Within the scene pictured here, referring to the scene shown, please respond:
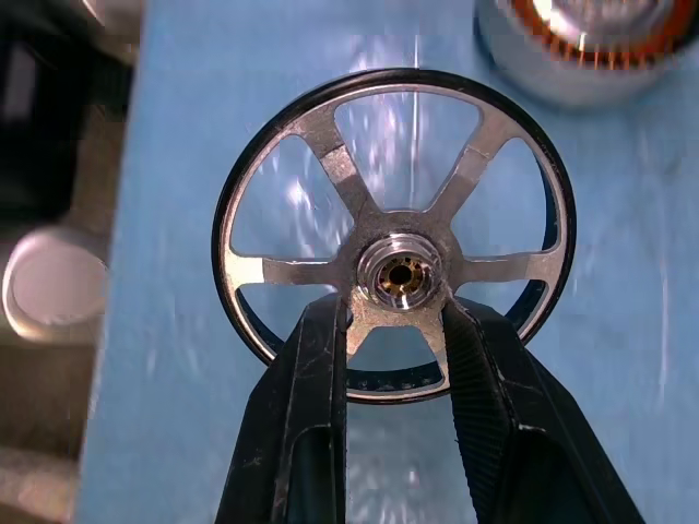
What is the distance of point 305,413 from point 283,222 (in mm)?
114

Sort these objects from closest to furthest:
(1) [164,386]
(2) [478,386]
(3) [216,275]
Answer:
(2) [478,386] → (3) [216,275] → (1) [164,386]

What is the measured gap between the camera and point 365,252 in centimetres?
9.8

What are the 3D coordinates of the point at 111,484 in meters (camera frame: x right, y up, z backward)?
(-0.086, -0.082, -0.158)

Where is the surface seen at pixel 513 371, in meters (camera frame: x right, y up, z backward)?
(0.028, -0.017, -0.070)

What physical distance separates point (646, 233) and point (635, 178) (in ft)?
0.075

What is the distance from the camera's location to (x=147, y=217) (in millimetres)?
170

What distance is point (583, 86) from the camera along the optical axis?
0.567 feet

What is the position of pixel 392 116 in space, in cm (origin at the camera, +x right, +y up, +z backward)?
(2.0, 6.1, -17.6)

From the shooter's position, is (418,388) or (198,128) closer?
(418,388)

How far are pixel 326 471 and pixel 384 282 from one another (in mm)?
47

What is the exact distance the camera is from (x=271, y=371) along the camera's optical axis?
7.2 cm

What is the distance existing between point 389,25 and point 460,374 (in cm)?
15.7

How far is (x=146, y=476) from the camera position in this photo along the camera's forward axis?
0.159m

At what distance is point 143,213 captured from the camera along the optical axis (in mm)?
170

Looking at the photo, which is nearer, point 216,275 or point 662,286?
point 216,275

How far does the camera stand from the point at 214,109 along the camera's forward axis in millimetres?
175

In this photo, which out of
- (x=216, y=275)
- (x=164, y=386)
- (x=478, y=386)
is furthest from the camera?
(x=164, y=386)

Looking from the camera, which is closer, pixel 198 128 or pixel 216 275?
pixel 216 275

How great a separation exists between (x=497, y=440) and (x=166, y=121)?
169 mm

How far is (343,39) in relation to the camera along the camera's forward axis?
17.9 centimetres

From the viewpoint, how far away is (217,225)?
0.316ft
